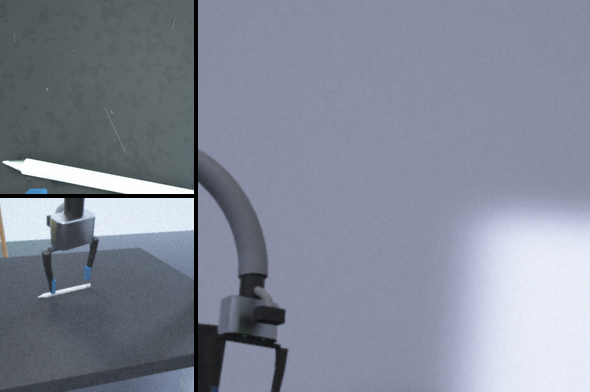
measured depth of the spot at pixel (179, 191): 13.6 cm
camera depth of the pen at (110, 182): 14.0 cm
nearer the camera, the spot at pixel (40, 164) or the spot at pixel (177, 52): the spot at pixel (40, 164)
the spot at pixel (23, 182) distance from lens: 15.3 cm
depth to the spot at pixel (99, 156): 15.4 cm
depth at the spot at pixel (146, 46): 17.5 cm
